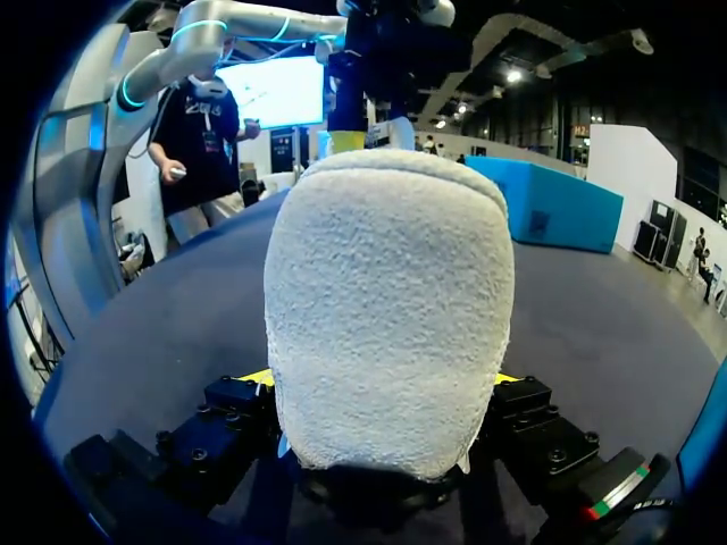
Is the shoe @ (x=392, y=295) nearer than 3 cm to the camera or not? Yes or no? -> No
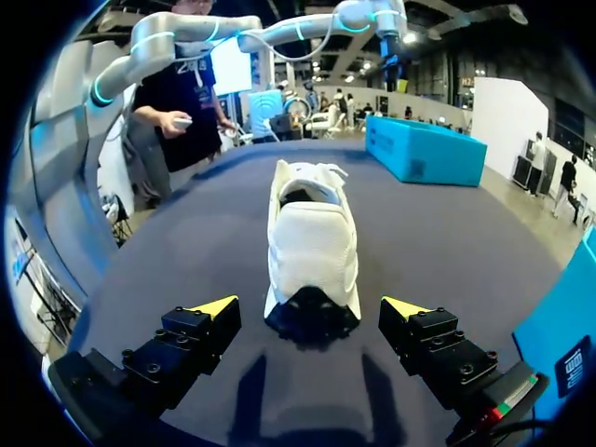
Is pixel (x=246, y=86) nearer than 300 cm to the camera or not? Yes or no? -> Yes
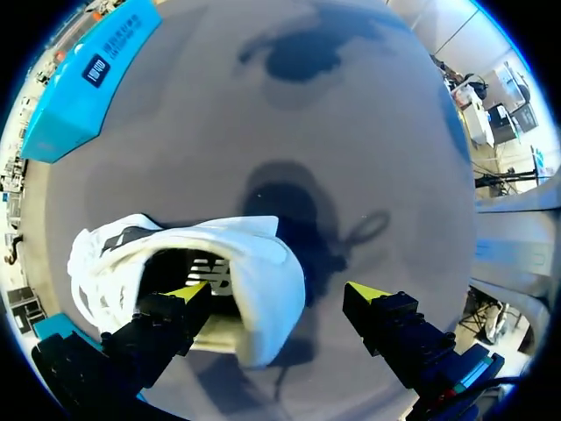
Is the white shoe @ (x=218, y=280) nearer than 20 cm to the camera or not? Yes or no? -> Yes
